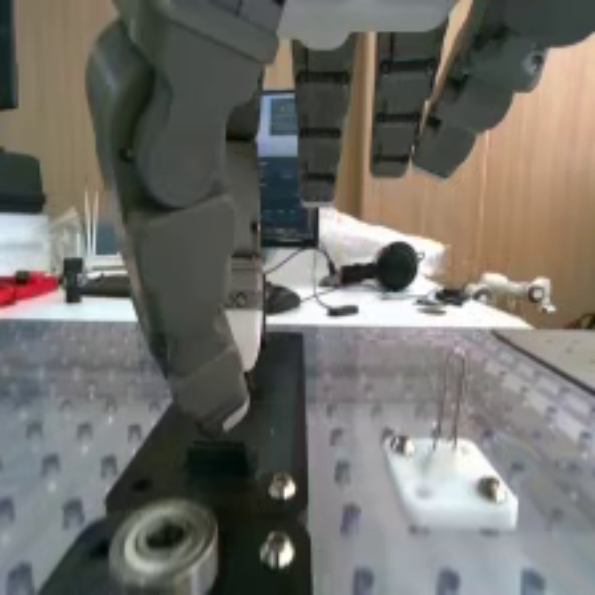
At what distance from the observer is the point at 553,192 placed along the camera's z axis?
2.599m

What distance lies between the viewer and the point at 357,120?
2622mm

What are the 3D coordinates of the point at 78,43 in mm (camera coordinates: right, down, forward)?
(-1646, -1404, 2662)

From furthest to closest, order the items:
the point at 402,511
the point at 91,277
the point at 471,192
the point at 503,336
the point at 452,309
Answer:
the point at 471,192 > the point at 91,277 > the point at 452,309 > the point at 503,336 > the point at 402,511

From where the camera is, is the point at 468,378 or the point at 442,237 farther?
the point at 442,237

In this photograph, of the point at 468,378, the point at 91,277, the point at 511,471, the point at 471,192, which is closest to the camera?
the point at 511,471

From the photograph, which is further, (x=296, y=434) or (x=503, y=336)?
(x=503, y=336)

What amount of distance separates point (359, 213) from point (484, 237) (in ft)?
3.038

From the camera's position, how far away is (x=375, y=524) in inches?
4.94

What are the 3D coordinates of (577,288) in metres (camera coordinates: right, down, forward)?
(2.046, -0.045, 2.671)

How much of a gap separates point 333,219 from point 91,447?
91.9cm

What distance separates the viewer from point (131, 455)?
160 millimetres

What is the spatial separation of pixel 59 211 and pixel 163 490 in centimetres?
322.6

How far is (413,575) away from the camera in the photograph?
0.108 m

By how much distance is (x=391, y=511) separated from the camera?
0.433 ft

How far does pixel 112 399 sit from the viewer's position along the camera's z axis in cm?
20.8

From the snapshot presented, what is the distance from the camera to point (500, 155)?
255.0 cm

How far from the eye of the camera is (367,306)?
2.561 ft

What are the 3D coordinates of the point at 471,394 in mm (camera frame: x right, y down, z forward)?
(105, 46, 225)

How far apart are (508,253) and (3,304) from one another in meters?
2.842

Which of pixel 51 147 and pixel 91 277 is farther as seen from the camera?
pixel 51 147

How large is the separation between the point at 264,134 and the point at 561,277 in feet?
8.644

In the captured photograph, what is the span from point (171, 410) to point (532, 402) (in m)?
0.205
